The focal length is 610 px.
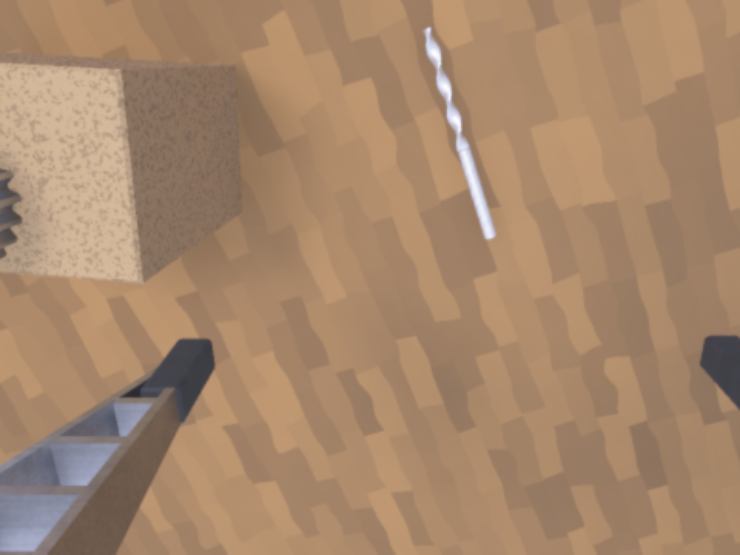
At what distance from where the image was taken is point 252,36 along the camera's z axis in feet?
0.60

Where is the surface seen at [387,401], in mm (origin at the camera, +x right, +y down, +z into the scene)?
(6, 44, 218)

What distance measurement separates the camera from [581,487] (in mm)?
219

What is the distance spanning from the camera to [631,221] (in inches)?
7.28

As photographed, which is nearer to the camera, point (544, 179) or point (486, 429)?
point (544, 179)

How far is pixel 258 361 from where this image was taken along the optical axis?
8.63 inches

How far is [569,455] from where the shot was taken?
0.707 feet

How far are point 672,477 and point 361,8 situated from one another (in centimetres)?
18.9

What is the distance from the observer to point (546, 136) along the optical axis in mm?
180

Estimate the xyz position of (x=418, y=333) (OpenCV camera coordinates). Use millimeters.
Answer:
(17, 19, 207)

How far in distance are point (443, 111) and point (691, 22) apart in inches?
2.84

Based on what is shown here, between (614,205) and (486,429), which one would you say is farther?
(486,429)

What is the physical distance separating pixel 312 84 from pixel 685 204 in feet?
0.39

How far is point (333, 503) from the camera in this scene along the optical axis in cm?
23.6

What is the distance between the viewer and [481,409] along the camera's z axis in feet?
0.70

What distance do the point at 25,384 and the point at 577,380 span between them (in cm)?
20.1
